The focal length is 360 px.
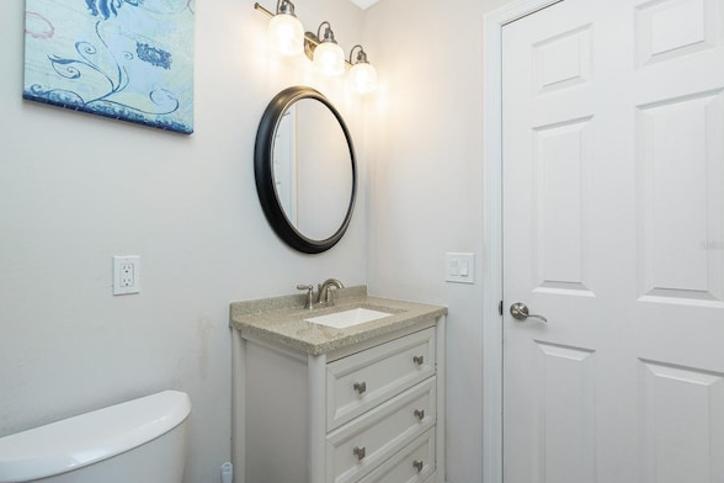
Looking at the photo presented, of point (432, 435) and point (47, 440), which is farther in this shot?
point (432, 435)

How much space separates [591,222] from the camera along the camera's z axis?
1.26m

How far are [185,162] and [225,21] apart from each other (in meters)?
0.57

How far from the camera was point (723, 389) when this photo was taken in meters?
1.06

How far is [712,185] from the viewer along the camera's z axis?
1.08 meters

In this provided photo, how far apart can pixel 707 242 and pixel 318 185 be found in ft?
4.51

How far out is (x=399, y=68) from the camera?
1807mm

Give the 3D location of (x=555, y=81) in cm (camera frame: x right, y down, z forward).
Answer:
(71, -58, 135)

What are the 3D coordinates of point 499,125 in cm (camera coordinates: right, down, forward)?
(55, -47, 147)

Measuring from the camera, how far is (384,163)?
73.6 inches

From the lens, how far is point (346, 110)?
1846 mm

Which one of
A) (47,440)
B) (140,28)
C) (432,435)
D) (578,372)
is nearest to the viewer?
(47,440)

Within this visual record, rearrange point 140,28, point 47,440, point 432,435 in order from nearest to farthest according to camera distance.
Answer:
point 47,440
point 140,28
point 432,435

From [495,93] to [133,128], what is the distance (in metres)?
1.33

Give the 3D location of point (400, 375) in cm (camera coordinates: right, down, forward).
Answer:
(15, 51, 137)

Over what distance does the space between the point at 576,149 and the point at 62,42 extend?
1618 mm

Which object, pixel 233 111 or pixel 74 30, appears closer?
pixel 74 30

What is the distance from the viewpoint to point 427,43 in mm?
1693

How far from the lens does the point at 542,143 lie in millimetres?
1374

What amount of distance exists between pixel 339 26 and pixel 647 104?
54.2 inches

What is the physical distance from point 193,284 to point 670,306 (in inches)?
60.8

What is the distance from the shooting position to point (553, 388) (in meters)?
1.34
